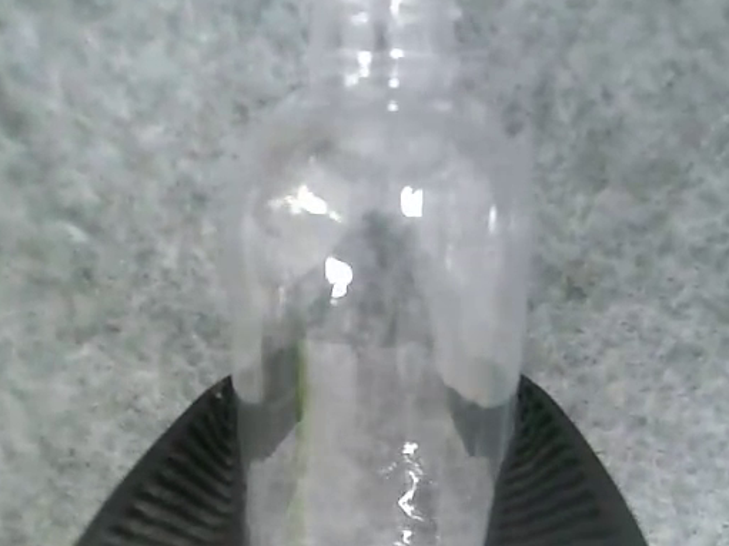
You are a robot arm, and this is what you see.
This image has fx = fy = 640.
Next, the distance between pixel 9,348 and pixel 184,4. [cm] Format: JSON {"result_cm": 7}
Straight-line distance, pixel 679,42 to pixel 722,148 in cm? Format: JSON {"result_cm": 2}
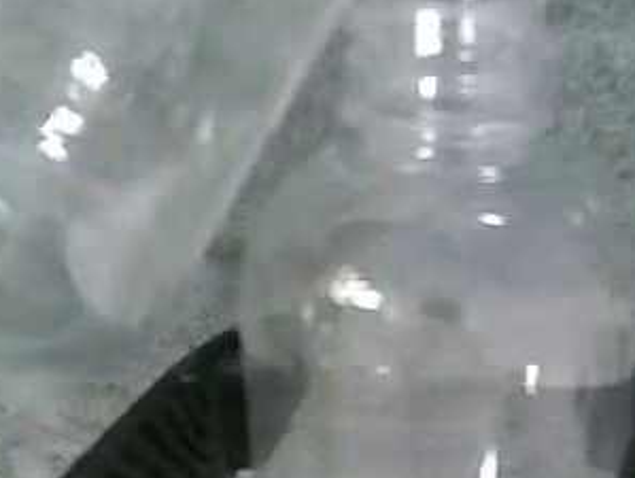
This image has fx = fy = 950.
Next, the distance between pixel 595,347 and pixel 79,449. [cm] Format: JSON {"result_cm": 7}
Straight-line distance, the held bottle at 449,219 to pixel 608,374 in cm? Format: JSON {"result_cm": 3}
